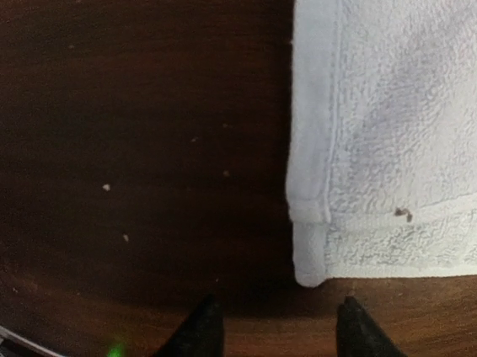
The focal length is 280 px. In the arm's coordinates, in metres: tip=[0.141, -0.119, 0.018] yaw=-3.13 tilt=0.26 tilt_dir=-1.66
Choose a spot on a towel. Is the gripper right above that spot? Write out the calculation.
Towel: at (413, 178)
Where the gripper would land: (278, 287)
Gap right in the picture ≈ 0.050 m
Gap up in the picture ≈ 0.046 m
Picture right, in the arm's axes = (cos(yaw), sin(yaw)) = (cos(-3.13), sin(-3.13)) = (-1.000, -0.012)
Picture up, in the arm's axes = (-sin(yaw), cos(yaw)) = (0.012, -1.000)
Move = gap right · picture right + gap up · picture up = 0.050 · (-1.000, -0.012) + 0.046 · (0.012, -1.000) = (-0.049, -0.047) m
Goal = tip + move = (0.141, -0.119) + (-0.049, -0.047) = (0.092, -0.166) m
Distance to move = √((-0.049)² + (-0.047)²) = 0.068 m
Lined up (within 0.02 m)? 0.068 ≥ 0.02, so no
